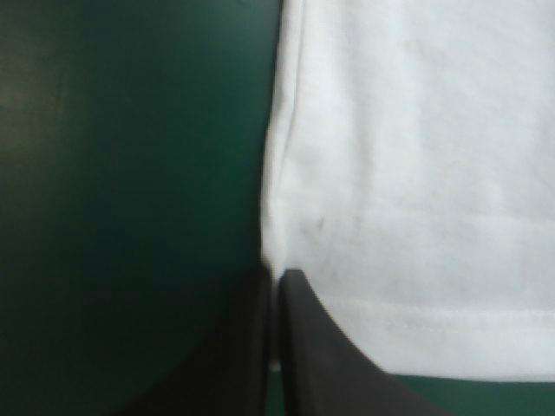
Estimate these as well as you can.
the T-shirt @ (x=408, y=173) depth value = 11.7 centimeters
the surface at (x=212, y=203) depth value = 10.9 centimeters
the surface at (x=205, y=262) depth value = 11.3 centimeters
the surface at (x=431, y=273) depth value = 12.4 centimeters
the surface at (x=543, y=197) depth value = 12.5 centimeters
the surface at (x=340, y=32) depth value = 10.6 centimeters
